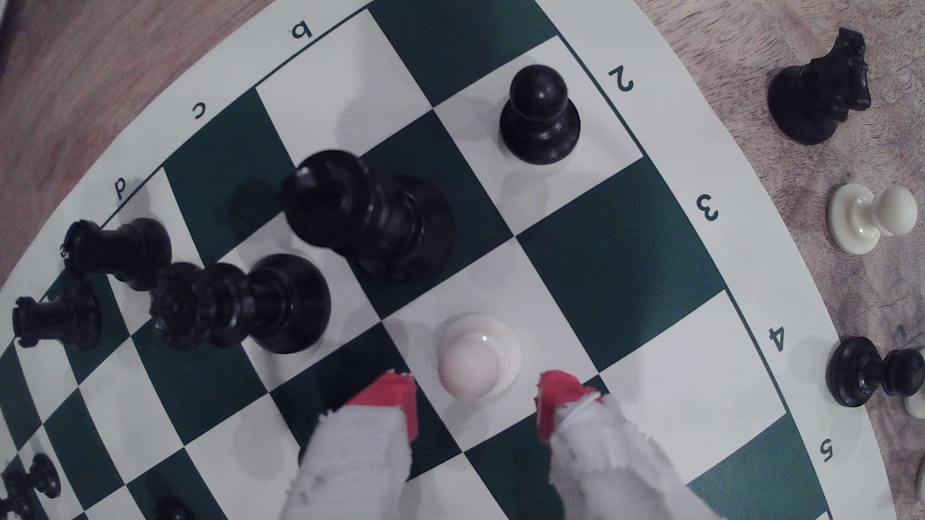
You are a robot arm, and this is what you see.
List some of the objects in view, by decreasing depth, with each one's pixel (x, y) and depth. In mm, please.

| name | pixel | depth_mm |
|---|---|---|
| black chess pawn | [73, 318] | 137 |
| green and white chessboard | [650, 265] | 134 |
| black chess pawn | [137, 252] | 133 |
| black chess pawn | [284, 303] | 126 |
| white chess pawn | [480, 356] | 123 |
| black chess pawn | [540, 124] | 123 |
| white chess pawn | [857, 219] | 120 |
| black chess pawn | [855, 370] | 119 |
| black chess pawn | [808, 102] | 118 |
| black chess pawn | [396, 227] | 108 |

